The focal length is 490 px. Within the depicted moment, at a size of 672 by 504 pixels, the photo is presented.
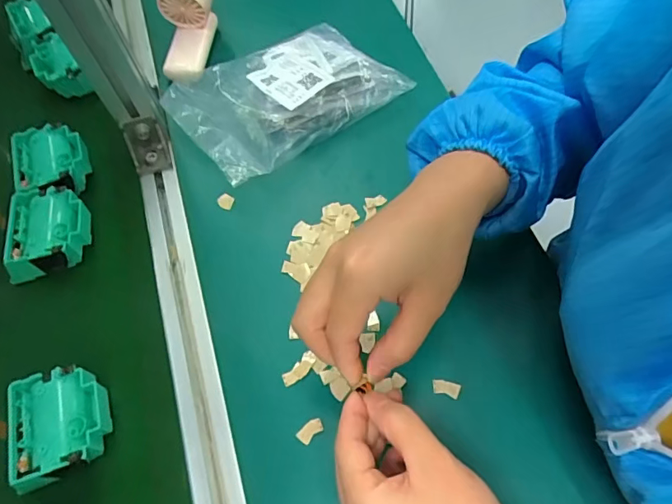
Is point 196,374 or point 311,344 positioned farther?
point 196,374

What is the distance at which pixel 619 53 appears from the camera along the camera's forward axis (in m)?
0.27

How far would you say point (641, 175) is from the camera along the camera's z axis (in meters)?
0.24

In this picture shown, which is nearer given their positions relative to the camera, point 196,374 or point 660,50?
point 660,50

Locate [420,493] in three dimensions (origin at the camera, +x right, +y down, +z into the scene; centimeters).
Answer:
(4.3, 12.2, 24.5)

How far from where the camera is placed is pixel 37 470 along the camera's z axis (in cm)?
34.2

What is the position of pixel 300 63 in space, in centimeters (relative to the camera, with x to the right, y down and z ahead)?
(-3.7, -19.3, 49.5)

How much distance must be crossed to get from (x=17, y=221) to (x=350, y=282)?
0.35 metres

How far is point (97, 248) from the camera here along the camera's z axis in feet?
1.53

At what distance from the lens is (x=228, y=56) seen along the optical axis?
0.58 meters

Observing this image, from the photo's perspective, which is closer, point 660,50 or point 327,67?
point 660,50

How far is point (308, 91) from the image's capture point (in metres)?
0.48

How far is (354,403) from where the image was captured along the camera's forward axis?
29.3cm

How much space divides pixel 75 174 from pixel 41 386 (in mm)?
202

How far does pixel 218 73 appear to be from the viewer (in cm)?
48.6

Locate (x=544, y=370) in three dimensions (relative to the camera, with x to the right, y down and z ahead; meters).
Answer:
(0.181, 0.103, 0.423)

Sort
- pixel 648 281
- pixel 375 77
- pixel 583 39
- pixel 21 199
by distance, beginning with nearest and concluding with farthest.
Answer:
pixel 648 281, pixel 583 39, pixel 21 199, pixel 375 77

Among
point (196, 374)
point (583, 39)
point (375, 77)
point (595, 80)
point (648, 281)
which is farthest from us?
point (375, 77)

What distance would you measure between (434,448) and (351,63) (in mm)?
386

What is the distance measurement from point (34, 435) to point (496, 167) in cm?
37.5

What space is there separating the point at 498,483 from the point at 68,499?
0.33m

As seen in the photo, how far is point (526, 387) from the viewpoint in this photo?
41.5cm

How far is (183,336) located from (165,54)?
32.2 cm
